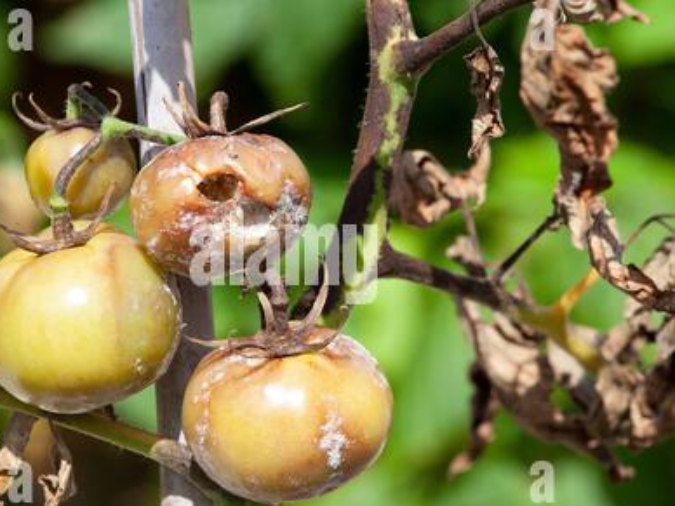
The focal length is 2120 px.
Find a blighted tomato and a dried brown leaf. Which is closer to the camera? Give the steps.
Blighted tomato: at (287, 419), depth ≈ 59.1 cm
Dried brown leaf: at (573, 108), depth ≈ 72.0 cm
Compare the depths: 59.1 < 72.0
Answer: blighted tomato
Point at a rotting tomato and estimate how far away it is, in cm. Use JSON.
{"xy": [77, 322], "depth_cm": 59.5}
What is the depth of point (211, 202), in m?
0.601
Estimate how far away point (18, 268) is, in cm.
60.6
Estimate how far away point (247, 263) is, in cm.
60.7
